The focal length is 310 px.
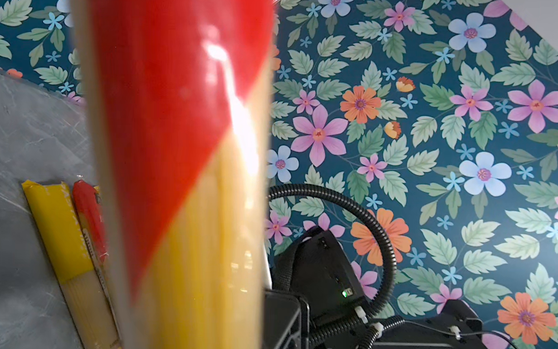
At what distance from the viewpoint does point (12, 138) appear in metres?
0.401

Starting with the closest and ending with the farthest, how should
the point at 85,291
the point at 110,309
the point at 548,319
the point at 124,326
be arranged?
the point at 124,326, the point at 85,291, the point at 110,309, the point at 548,319

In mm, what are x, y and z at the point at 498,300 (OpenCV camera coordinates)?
(419, 229, 768)

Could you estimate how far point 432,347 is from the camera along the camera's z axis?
0.363 m

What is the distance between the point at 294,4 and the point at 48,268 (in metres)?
0.808

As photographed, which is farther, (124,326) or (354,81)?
(354,81)

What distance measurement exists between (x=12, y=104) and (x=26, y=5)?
0.534 ft

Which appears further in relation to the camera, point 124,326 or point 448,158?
point 448,158

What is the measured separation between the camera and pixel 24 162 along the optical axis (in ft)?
1.327

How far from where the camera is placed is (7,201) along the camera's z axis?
346 mm

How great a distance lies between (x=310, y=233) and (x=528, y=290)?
65.5cm

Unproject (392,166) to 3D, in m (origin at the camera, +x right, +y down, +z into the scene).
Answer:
(0.248, -0.021, 0.796)

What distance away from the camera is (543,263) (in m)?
0.763

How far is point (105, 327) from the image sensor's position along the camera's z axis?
0.388 meters

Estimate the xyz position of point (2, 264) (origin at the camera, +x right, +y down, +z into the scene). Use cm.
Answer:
(-32.7, 10.4, 30.6)

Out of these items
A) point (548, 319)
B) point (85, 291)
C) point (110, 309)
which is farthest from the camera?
point (548, 319)

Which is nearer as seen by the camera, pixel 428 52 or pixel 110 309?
pixel 110 309

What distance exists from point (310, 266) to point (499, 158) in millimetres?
654

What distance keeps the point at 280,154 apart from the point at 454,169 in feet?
1.220

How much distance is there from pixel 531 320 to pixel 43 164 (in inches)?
37.96

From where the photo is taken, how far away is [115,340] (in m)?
0.395

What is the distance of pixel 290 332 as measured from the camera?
180mm

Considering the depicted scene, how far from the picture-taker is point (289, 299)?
195mm
